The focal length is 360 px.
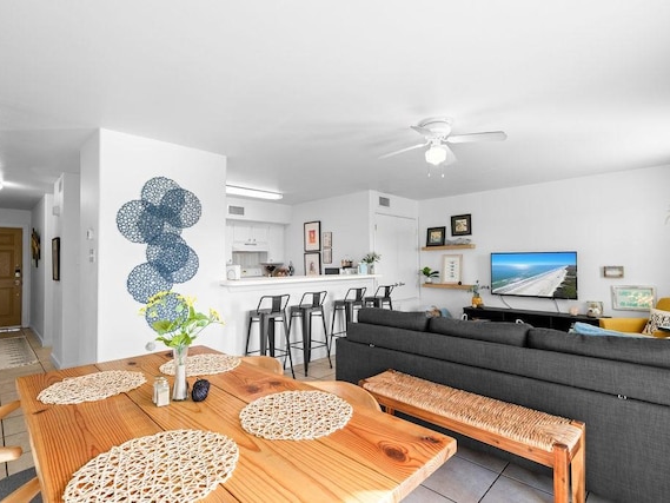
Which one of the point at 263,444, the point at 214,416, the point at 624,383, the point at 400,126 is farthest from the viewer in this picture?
the point at 400,126

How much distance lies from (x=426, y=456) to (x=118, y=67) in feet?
8.51

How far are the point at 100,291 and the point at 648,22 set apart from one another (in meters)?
4.12

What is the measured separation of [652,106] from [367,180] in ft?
10.5

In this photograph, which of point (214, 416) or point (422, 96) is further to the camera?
point (422, 96)

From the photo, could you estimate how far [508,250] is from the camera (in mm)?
5822

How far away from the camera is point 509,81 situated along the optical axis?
2.39 meters

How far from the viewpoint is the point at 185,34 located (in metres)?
1.89

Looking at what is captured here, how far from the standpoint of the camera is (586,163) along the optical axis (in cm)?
437

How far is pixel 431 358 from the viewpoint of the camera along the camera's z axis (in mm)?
2537

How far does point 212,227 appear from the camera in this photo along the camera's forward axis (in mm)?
3801

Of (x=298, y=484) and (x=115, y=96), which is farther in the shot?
(x=115, y=96)

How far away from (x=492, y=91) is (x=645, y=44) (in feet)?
2.70

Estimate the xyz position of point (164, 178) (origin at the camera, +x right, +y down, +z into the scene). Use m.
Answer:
(-1.65, -0.71, 3.51)

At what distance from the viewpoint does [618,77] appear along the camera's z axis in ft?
7.61

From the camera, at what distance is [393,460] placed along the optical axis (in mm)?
1000

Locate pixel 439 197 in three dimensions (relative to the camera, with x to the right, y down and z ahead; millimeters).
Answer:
(1927, -995, 6585)

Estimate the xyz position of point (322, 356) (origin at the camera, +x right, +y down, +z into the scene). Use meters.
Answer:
(-0.18, 1.45, 4.98)

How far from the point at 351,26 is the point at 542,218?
15.8 ft

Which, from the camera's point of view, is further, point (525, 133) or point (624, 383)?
point (525, 133)

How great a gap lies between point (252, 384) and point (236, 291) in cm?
255

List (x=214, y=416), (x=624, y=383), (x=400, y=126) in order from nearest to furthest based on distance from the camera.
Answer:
1. (x=214, y=416)
2. (x=624, y=383)
3. (x=400, y=126)

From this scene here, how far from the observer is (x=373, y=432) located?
115 cm
